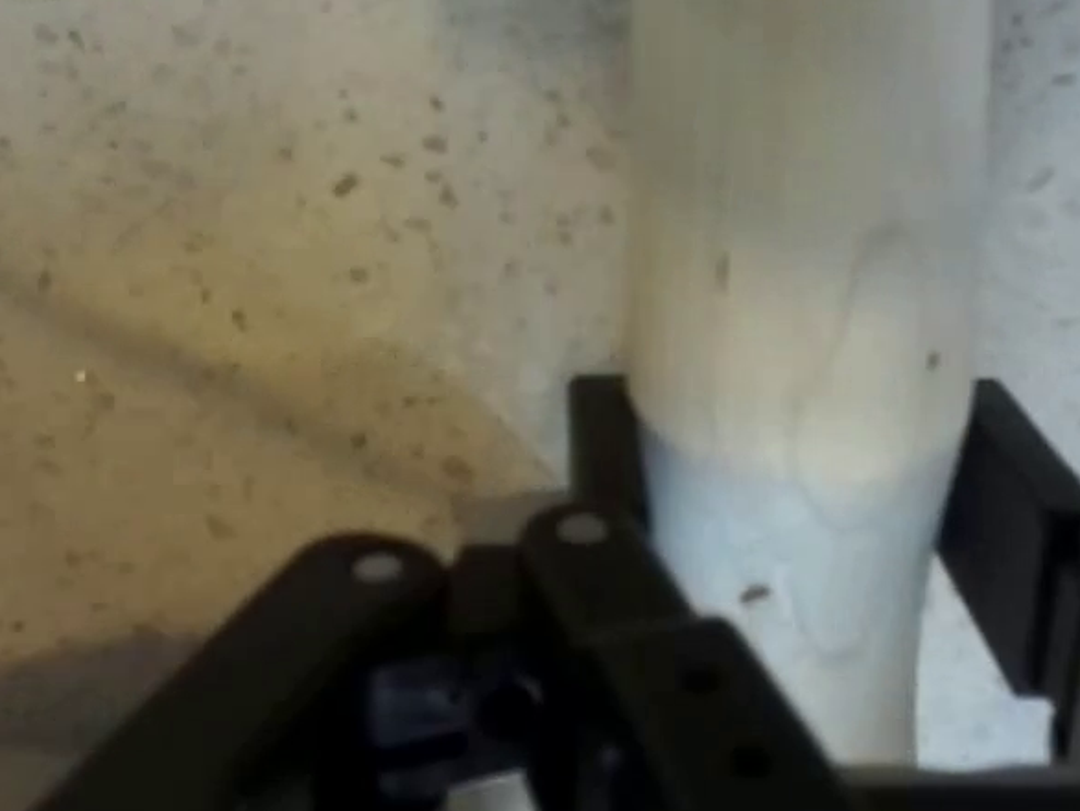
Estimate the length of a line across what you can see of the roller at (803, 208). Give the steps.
Physical span ≈ 3.8 cm
Edge pixels: (630, 206), (982, 212)
Span in the image = sqrt((982 - 630)^2 + (212 - 206)^2) = 352 px
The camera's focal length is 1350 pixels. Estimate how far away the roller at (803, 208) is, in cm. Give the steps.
Distance from the camera = focal length * physical span / span in the image = 1350 * 3.8 / 352 = 14.6 cm
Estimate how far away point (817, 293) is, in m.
0.143
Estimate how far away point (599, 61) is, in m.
0.178
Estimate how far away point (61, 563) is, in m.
0.208
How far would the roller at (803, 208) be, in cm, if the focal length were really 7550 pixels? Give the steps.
Distance from the camera = focal length * physical span / span in the image = 7550 * 3.8 / 352 = 81.5 cm
